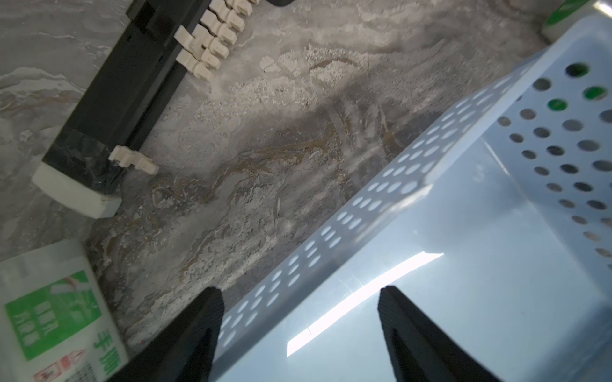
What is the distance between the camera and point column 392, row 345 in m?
0.086

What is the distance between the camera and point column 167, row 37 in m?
0.153

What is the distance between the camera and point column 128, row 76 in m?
0.151

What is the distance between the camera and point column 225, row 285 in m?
0.164

